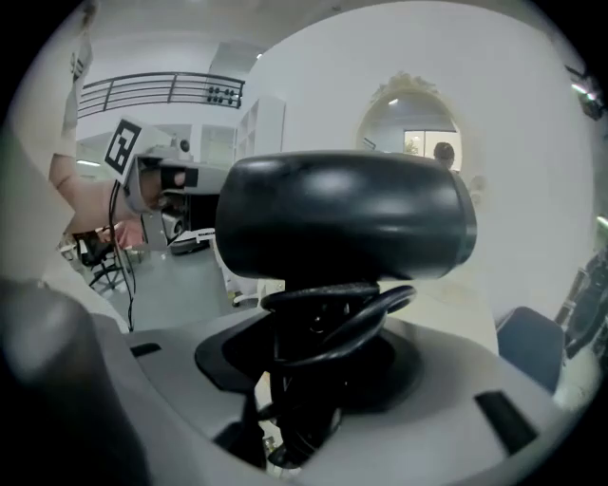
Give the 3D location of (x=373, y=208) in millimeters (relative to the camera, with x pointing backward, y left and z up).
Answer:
(-64, -32, 15)

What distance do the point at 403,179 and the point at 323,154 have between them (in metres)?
0.04

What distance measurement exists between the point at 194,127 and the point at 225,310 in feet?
9.30

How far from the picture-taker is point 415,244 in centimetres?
6.4

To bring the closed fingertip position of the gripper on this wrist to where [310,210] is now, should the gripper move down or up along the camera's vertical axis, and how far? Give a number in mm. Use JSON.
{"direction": "up", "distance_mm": 68}

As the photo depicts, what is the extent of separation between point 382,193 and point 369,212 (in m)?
0.01

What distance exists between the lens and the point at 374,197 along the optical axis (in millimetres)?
63

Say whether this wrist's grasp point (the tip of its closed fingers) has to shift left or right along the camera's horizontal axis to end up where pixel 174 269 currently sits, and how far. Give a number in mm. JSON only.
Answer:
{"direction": "left", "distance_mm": 2235}

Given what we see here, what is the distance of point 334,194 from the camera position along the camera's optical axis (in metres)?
0.07

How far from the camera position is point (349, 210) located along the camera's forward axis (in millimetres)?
66

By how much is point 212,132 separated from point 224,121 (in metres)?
0.28

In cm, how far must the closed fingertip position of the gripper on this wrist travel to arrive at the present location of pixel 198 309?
192.6

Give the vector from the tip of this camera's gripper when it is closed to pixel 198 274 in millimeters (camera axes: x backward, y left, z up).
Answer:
(-1845, 1719, -494)

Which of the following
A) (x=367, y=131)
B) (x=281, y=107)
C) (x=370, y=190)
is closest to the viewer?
(x=370, y=190)

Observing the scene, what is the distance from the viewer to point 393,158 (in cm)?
6.4

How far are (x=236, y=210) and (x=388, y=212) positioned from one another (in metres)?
0.08

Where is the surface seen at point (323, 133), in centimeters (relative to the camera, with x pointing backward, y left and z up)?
(-74.1, -10.5, 64.5)

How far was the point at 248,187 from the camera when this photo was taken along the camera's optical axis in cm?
7.4

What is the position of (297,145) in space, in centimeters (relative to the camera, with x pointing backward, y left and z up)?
(-96.4, 6.1, 71.6)

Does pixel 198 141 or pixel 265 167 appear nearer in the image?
pixel 265 167

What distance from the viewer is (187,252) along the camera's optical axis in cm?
247.3

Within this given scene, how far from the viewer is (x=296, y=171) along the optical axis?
0.07 metres

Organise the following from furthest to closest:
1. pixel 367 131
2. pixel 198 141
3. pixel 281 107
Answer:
pixel 198 141 → pixel 281 107 → pixel 367 131

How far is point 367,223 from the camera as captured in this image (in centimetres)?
6.5

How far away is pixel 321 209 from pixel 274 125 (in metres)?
1.41

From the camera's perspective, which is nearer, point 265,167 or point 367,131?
point 265,167

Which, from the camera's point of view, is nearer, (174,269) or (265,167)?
(265,167)
